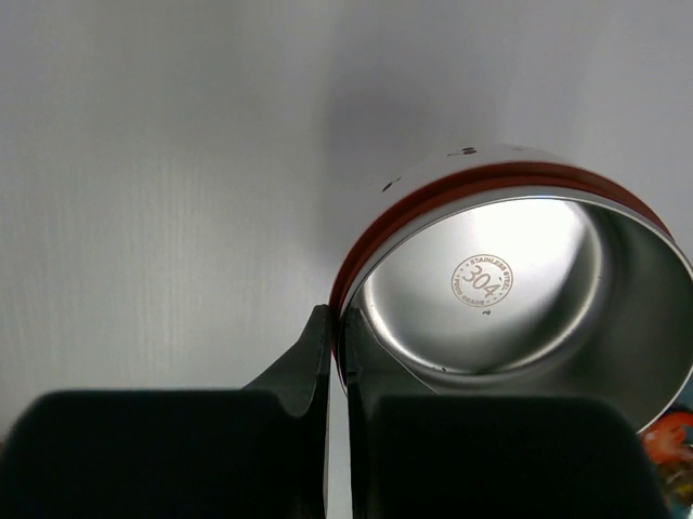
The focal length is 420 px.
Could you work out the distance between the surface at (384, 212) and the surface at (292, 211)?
Just about 10.5 cm.
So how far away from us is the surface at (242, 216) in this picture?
Looks like 22.3 cm.
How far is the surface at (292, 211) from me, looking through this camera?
The depth is 22.6 cm.
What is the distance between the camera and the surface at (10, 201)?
Approximately 20.3 cm.
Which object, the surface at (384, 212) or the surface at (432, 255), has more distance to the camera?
the surface at (432, 255)
